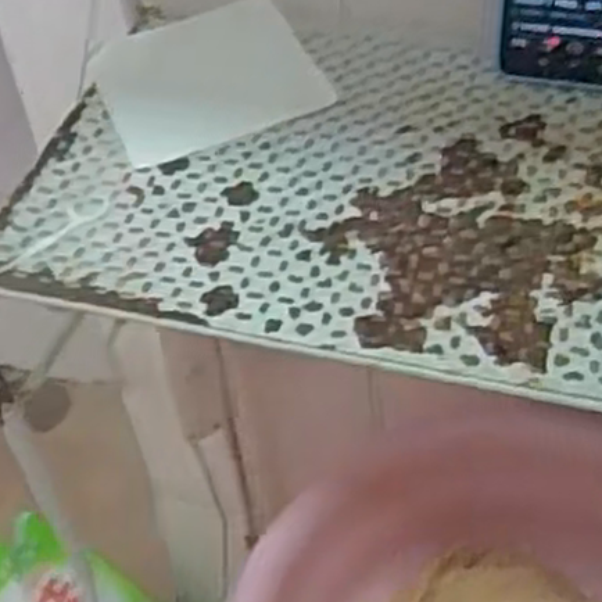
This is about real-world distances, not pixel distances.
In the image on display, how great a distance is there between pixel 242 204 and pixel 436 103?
0.388ft

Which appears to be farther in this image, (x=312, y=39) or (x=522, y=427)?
(x=522, y=427)

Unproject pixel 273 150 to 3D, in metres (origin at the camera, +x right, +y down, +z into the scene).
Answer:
(-0.014, -0.077, 0.559)

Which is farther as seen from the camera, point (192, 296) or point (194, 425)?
point (194, 425)

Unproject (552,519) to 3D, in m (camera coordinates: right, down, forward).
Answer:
(0.174, 0.150, 0.778)

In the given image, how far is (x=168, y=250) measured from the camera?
52.2 centimetres

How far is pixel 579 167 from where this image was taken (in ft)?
1.72

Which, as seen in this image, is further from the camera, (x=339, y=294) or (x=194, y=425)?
(x=194, y=425)

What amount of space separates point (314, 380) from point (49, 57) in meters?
0.39

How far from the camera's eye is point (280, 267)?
50.7 centimetres

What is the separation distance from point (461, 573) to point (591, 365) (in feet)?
1.30

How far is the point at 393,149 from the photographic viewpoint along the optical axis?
550 millimetres

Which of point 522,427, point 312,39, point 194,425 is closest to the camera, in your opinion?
point 312,39

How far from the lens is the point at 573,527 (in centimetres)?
77.4

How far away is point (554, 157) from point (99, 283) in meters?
0.23

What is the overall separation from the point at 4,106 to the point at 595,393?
6.692 feet

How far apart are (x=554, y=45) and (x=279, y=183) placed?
15.7 centimetres

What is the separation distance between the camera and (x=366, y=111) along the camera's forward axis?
57.1 centimetres

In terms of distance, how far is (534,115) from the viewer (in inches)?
21.75

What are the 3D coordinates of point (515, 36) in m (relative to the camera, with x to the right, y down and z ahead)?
(0.109, -0.135, 0.557)

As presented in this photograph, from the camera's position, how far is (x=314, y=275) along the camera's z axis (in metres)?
0.50

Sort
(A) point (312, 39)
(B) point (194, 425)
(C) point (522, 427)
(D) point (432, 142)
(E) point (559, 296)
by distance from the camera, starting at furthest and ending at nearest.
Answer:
(B) point (194, 425) > (C) point (522, 427) > (A) point (312, 39) > (D) point (432, 142) > (E) point (559, 296)

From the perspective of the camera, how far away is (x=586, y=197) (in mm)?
509
